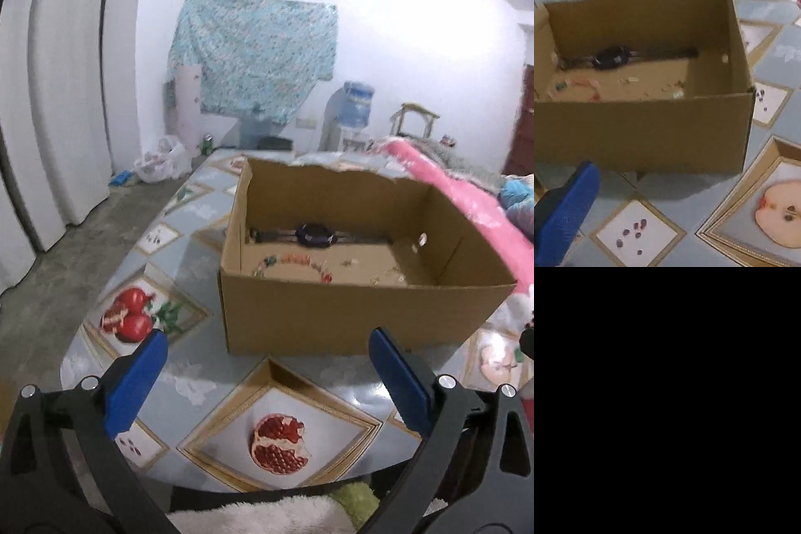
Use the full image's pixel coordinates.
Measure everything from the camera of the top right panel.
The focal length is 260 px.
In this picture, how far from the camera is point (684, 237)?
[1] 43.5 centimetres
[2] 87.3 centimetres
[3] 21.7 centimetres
[3]
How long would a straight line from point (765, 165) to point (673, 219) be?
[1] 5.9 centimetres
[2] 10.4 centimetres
[2]
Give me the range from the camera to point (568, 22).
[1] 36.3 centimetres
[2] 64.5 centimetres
[1]
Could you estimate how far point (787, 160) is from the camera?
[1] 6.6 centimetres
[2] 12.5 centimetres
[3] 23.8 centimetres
[3]
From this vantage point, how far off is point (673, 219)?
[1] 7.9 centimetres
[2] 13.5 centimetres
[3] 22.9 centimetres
[3]
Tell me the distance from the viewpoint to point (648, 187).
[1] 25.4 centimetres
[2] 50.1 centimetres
[1]
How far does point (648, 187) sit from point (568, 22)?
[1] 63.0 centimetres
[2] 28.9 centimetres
[2]
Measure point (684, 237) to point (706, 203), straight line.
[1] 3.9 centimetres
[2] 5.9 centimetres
[1]
